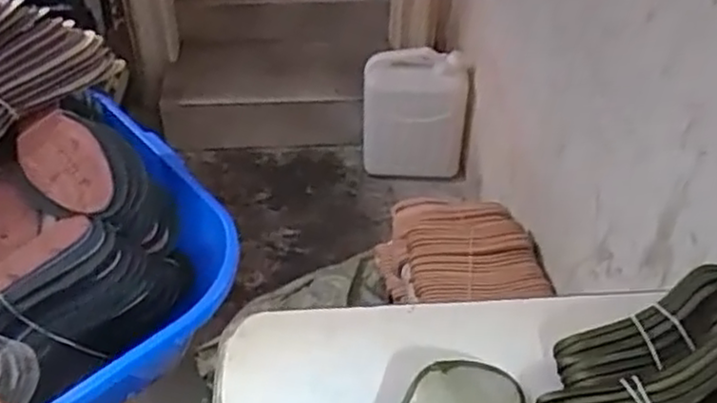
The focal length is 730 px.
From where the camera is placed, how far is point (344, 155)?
2.121m

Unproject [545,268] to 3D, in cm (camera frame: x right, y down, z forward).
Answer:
(34.4, 12.3, 133.7)

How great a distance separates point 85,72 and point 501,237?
85.1 cm

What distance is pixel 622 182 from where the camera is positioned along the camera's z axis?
1.031m

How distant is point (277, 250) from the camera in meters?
1.838

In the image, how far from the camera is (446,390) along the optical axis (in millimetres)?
584

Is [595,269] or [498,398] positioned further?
[595,269]

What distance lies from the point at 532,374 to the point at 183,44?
1782 millimetres

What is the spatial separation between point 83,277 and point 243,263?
1.096 meters

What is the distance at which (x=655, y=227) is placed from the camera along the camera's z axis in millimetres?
947

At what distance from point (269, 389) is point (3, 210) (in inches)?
14.30

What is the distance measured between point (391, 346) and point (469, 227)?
80.3 cm

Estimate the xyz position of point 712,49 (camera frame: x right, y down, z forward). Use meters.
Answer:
(0.406, -0.174, 0.832)

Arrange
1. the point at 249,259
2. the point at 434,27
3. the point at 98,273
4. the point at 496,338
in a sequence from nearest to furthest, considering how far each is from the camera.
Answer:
the point at 496,338 < the point at 98,273 < the point at 249,259 < the point at 434,27

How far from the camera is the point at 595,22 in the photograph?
3.661 feet

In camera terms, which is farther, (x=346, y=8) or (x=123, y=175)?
(x=346, y=8)

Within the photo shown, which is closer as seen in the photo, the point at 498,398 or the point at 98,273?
the point at 498,398

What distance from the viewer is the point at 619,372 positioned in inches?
23.17

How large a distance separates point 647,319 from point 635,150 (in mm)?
432

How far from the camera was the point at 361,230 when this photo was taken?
5.922ft

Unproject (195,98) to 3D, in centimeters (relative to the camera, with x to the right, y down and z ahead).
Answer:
(-44.7, -28.3, 199.1)

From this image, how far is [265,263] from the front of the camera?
1.816 m

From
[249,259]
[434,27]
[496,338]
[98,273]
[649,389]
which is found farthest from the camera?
[434,27]
